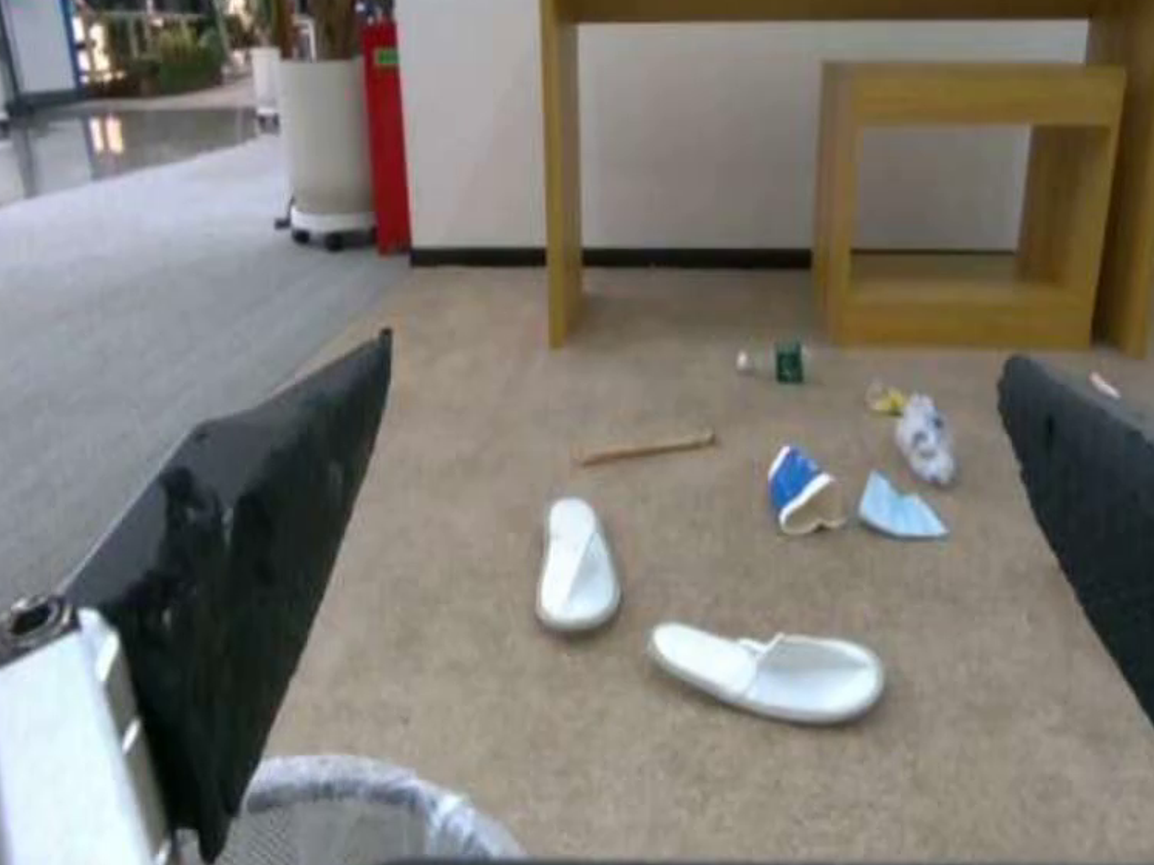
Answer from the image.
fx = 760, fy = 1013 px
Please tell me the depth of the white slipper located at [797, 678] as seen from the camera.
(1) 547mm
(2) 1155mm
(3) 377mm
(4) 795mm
(4)
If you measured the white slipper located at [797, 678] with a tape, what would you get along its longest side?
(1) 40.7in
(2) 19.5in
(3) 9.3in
(3)
